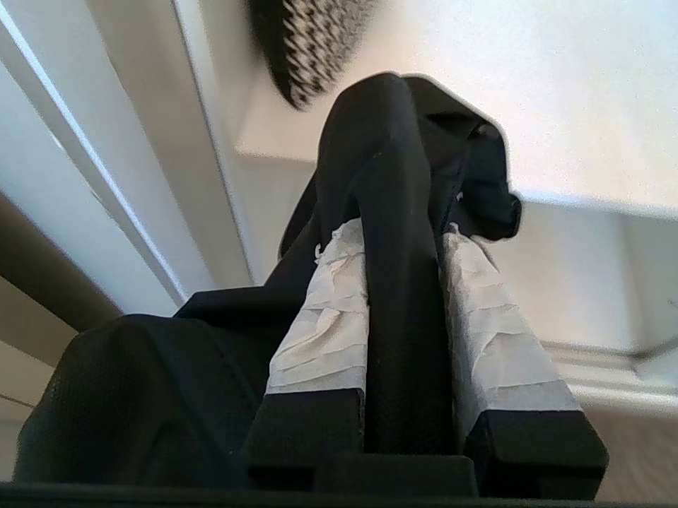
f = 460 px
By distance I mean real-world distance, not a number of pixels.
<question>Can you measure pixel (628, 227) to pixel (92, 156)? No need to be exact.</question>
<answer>108 cm</answer>
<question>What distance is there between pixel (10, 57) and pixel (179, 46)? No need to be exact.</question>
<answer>14 cm</answer>
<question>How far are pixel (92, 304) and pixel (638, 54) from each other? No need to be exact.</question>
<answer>82 cm</answer>
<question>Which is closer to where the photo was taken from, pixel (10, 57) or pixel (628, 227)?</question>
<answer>pixel (10, 57)</answer>
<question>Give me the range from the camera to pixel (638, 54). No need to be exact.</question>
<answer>64 cm</answer>
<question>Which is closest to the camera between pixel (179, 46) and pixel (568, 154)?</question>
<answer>pixel (179, 46)</answer>
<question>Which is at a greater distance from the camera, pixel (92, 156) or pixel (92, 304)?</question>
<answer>pixel (92, 304)</answer>
